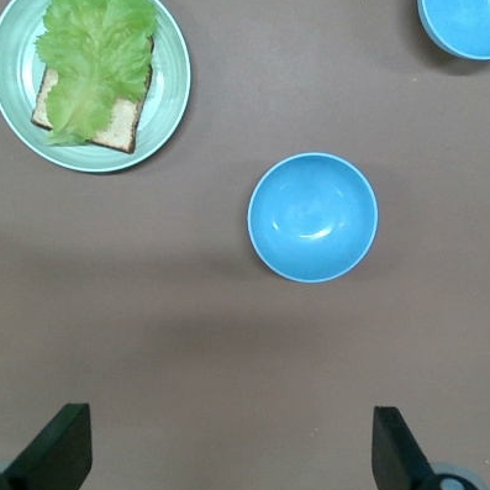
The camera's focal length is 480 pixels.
What sign is the green plate @ x=15, y=64's horizontal offset from centre if rightward counts as positive, negative or positive?
(a) positive
(b) negative
b
To keep the green plate @ x=15, y=64 in the shot while discarding one half, right or left, which half goes?
(a) left
(b) right
b
